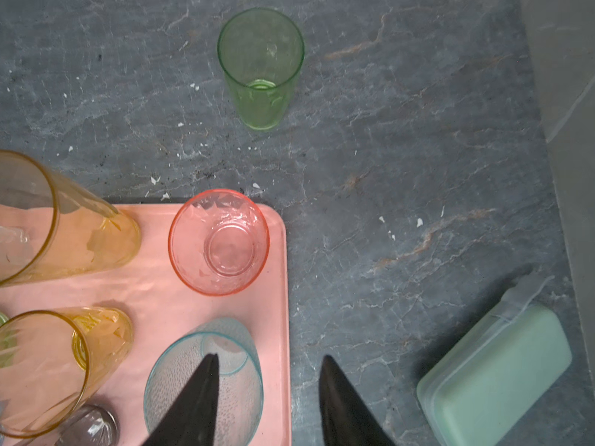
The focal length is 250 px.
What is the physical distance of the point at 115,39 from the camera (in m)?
0.309

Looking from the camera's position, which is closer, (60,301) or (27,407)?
(27,407)

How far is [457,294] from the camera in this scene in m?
0.325

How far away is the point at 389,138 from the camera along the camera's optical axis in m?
0.345

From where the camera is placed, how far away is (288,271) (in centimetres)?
29.8

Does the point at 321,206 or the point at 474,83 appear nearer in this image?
the point at 321,206

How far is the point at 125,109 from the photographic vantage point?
297 mm

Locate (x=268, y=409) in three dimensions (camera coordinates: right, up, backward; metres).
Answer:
(-0.033, -0.189, -0.268)

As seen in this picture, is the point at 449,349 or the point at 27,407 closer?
the point at 27,407

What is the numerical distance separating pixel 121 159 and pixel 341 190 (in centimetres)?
27.7

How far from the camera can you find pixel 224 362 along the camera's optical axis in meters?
0.164

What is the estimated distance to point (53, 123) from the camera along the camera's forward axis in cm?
28.1

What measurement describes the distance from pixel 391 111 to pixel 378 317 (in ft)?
0.817

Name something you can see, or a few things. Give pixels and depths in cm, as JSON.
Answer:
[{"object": "pale green box", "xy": [495, 371], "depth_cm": 26.8}]

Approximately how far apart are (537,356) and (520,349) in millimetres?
21

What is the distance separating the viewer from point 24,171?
0.149 meters

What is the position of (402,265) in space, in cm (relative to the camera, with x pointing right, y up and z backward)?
(12.3, -4.9, -32.0)

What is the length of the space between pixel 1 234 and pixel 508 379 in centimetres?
45.9
